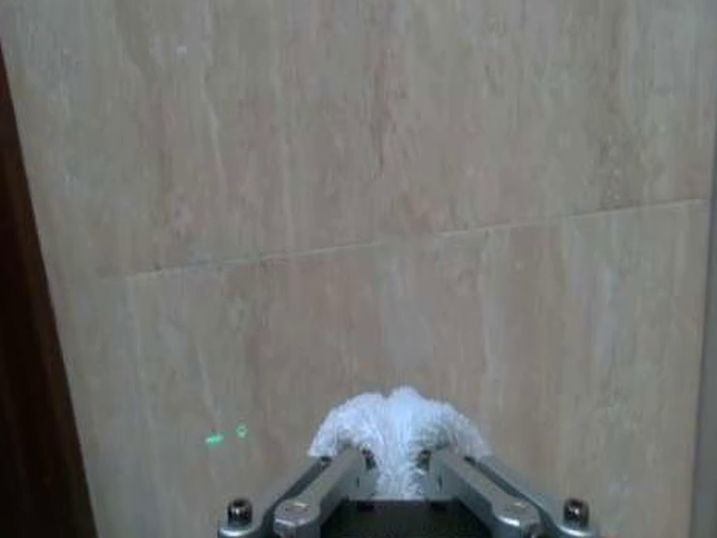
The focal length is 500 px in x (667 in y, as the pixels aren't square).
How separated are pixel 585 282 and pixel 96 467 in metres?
0.39

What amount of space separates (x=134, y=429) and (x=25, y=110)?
18.5 centimetres

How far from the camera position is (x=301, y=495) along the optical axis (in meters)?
0.14

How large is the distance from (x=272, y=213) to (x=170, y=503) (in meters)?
0.19

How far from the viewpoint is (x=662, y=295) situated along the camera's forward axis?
37.4cm

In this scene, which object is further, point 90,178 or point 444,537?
point 90,178

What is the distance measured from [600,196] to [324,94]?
0.672ft

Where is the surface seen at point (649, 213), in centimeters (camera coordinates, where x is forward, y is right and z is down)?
(36.3, 21.3, -3.0)

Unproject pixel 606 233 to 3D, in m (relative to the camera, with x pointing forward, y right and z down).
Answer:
(0.365, 0.181, -0.019)

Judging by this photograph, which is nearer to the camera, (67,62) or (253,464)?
(67,62)

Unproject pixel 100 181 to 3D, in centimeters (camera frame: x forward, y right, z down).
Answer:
(35.0, -17.9, -4.6)

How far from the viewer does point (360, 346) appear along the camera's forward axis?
1.230ft

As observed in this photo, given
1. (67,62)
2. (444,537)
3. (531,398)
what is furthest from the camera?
(531,398)

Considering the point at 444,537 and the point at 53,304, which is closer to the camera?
the point at 444,537

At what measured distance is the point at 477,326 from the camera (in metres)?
0.38

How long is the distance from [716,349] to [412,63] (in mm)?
273

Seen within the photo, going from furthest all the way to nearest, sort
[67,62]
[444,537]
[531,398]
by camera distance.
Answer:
[531,398] > [67,62] > [444,537]

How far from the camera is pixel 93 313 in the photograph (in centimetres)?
36.6

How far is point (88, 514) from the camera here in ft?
1.28

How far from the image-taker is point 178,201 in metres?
0.35

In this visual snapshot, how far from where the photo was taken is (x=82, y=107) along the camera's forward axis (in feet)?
1.12

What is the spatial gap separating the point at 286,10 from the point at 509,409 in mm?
272

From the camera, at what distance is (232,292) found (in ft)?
1.20
